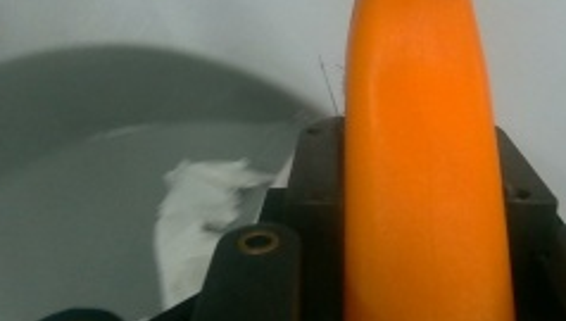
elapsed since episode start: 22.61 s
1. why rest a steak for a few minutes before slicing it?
Resting helps the meat hold on to its juices when it's cut.
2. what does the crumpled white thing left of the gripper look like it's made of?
It looks like thin paper or tissue.
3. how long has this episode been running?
The episode has been running for 22.61 s.
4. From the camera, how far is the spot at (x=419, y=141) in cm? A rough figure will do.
It's roughly 8 centimetres from the lens.
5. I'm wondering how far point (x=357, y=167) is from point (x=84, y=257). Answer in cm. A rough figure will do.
Somewhere around 14 centimetres.
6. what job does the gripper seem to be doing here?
Probably picking up or dropping a white scrap
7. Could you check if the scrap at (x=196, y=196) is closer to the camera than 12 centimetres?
no
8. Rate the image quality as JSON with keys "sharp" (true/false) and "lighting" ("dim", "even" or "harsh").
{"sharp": false, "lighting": "dim"}
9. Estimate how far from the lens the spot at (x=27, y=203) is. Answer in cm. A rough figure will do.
It's about 21 centimetres away.
